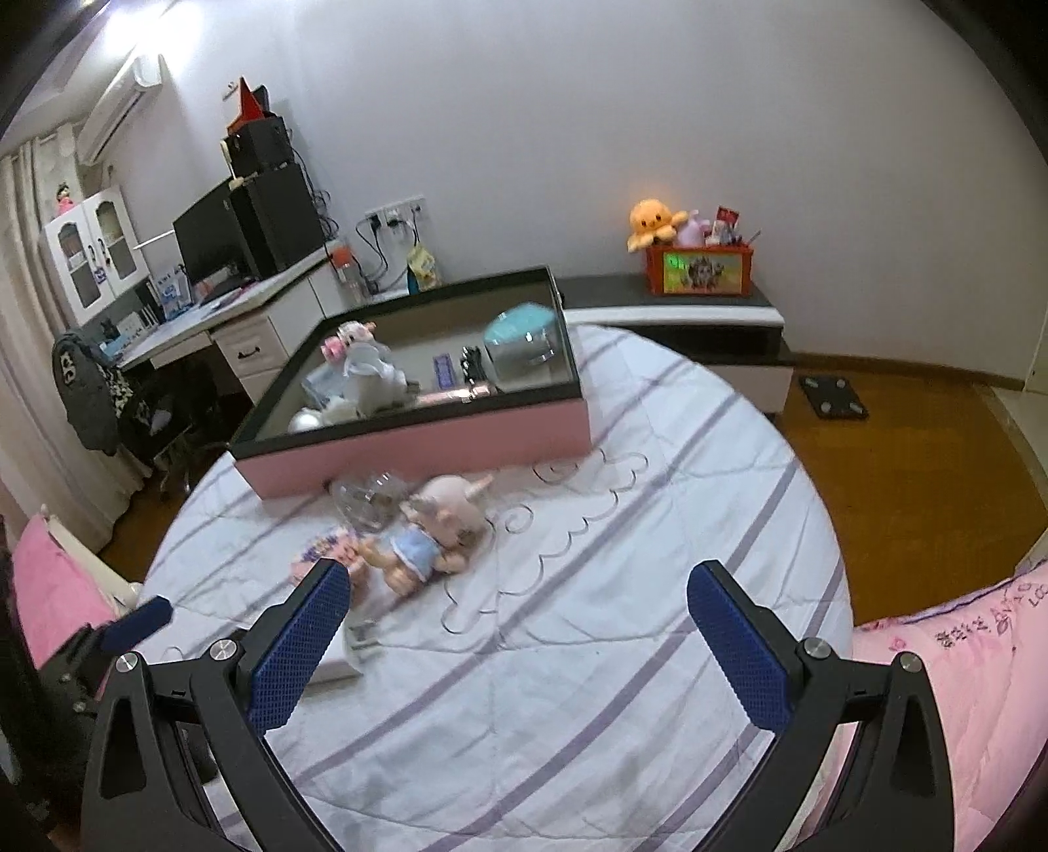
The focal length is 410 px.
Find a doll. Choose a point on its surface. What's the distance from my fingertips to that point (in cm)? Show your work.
Where the fingertips would meet: pixel (519, 560), depth ≈ 12.9 cm
Doll: pixel (445, 525), depth ≈ 21.9 cm
Forward = object depth − fingertip depth = 21.9 − 12.9 = 9.0 cm
Right of the fingertips ≈ -4.0 cm
Down from the fingertips ≈ 0.5 cm
Distance = √(forward² + right² + down²) = √(9.0² + (-4.0)² + 0.5²) = 9.9 cm
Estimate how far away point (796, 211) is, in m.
0.951
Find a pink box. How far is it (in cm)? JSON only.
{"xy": [540, 415], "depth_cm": 24.5}
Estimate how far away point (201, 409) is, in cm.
146.8
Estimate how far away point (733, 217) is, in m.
1.009
